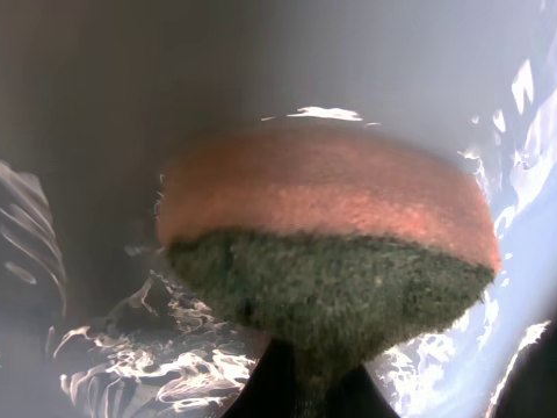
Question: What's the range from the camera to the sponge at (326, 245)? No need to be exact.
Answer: Roughly 0.08 m.

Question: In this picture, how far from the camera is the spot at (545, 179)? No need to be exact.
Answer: It's about 0.08 m away.

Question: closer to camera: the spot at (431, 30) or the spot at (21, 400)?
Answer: Pretty sure it's the spot at (431, 30).

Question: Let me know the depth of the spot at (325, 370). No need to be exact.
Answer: Approximately 0.07 m.

